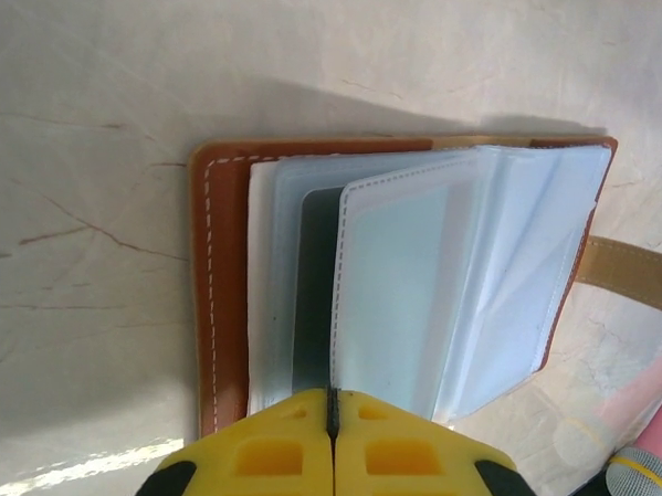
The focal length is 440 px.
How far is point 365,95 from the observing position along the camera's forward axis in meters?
0.09

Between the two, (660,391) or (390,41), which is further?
(660,391)

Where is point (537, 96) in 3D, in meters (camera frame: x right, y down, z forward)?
(0.062, -0.045, 0.129)

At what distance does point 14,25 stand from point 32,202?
0.03 metres

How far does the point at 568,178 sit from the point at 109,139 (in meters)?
0.14

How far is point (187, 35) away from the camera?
7.0 cm

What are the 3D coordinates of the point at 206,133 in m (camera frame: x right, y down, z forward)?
(-0.022, -0.021, 0.078)

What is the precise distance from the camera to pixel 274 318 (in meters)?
0.09

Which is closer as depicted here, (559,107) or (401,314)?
(401,314)

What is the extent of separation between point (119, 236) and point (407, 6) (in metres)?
0.07

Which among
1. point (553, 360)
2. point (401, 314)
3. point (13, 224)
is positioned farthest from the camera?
point (553, 360)

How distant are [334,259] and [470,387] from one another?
9.2 cm

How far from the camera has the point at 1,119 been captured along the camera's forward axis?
0.06 metres

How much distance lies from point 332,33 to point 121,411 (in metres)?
0.09

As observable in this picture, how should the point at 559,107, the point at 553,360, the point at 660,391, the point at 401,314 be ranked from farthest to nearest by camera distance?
the point at 660,391 > the point at 553,360 > the point at 559,107 > the point at 401,314

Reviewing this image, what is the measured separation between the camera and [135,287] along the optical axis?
82 millimetres

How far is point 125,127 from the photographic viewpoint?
0.07 metres

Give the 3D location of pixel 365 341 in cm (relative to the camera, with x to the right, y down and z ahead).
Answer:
(0.9, 2.4, 10.9)

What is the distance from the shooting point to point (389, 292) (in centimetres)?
11.0

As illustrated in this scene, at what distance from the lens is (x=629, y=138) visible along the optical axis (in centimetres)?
17.5

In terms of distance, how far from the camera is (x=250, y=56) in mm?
77

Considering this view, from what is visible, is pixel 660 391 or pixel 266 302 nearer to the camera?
pixel 266 302
